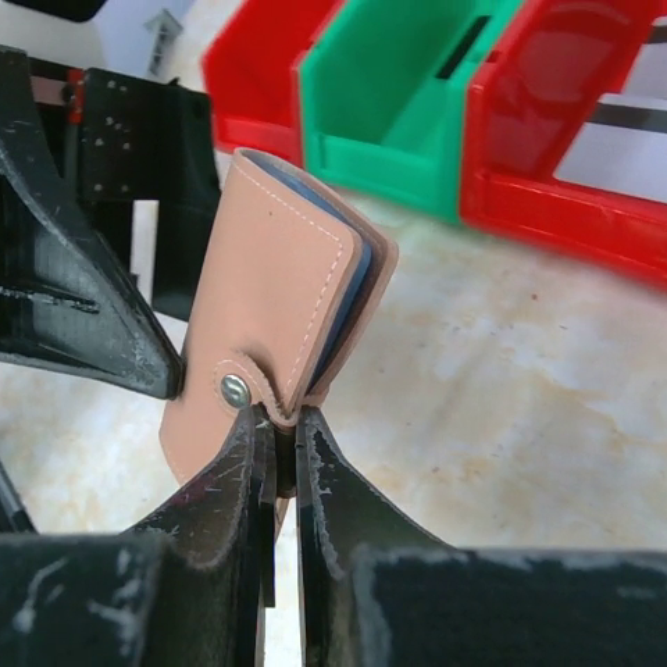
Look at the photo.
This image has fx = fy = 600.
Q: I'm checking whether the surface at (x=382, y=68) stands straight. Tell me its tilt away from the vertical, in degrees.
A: roughly 0°
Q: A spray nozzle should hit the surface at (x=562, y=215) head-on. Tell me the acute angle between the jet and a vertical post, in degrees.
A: roughly 46°
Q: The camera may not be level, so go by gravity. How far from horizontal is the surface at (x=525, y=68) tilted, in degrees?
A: roughly 90°
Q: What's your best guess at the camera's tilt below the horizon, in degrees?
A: roughly 48°
